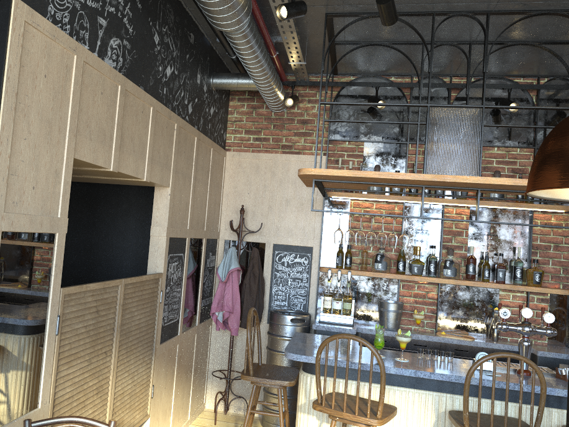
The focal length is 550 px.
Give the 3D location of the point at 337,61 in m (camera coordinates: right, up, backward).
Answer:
(0.42, 1.22, -4.45)

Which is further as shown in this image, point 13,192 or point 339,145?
point 339,145

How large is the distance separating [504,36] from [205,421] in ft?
13.2

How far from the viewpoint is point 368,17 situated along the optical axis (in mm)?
3903

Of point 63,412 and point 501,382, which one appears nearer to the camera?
point 63,412

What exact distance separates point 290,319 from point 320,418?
1457mm

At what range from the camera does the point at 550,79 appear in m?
5.08

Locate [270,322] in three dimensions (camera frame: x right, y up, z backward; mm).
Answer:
(-125, -986, -4996)

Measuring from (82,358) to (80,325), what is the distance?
19 cm

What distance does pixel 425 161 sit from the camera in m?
3.77

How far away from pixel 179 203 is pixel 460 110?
2.07 metres

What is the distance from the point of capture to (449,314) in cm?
511

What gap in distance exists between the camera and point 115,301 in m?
3.07

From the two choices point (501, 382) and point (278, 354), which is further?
point (278, 354)

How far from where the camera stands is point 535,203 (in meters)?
5.07

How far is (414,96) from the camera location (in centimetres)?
525

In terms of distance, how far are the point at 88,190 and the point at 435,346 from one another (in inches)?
134

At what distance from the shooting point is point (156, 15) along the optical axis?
337cm

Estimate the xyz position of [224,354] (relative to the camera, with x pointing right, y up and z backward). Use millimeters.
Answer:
(-578, -1373, -5326)

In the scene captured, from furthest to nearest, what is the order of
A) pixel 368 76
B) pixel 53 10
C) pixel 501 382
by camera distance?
pixel 368 76 > pixel 501 382 > pixel 53 10

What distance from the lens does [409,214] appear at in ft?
17.0

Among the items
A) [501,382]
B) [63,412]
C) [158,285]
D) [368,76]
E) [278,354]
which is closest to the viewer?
[63,412]

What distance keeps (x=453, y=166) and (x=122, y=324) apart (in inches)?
93.1
